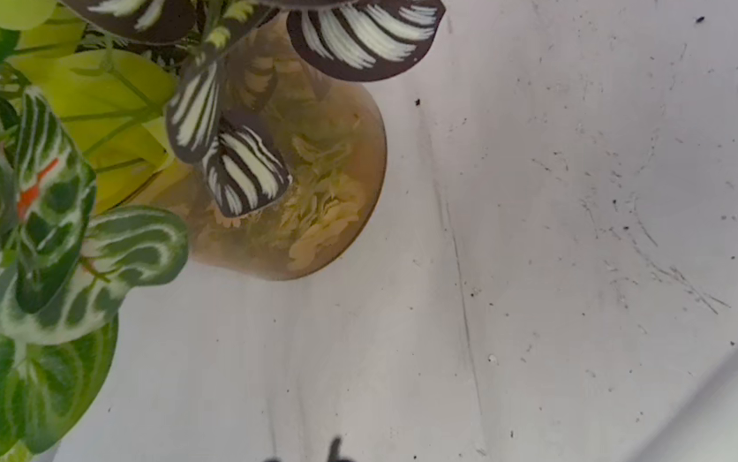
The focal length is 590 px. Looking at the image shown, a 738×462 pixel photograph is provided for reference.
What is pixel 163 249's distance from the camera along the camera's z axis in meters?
0.166

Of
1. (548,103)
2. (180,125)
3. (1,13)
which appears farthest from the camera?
(548,103)

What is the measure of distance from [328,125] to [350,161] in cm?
3.2

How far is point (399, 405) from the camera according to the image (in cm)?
33.8

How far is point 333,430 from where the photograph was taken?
35.3 cm

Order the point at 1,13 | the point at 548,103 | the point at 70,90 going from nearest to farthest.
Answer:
1. the point at 1,13
2. the point at 70,90
3. the point at 548,103

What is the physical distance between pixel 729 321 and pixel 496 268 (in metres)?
0.104

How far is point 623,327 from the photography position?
0.980 feet

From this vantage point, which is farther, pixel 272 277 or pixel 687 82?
pixel 272 277

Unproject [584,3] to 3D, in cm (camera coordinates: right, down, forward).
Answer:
(12.2, -12.4, 34.2)

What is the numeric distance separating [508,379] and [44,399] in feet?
0.717

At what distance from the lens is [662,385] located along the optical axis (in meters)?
0.287

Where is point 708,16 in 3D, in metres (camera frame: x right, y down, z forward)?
(0.172, -0.104, 0.311)

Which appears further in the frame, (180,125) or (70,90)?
(70,90)

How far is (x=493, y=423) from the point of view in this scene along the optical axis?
12.43 inches

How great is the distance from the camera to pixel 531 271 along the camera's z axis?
323 mm

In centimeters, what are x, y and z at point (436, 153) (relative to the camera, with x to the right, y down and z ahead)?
(3.9, -4.6, 36.3)

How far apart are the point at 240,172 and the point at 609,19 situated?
0.250m

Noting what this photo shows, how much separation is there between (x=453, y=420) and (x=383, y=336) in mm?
56

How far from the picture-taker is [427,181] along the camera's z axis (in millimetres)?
361

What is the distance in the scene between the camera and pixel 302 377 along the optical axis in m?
0.369

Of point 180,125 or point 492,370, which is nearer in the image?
point 180,125

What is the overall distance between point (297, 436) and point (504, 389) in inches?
4.93
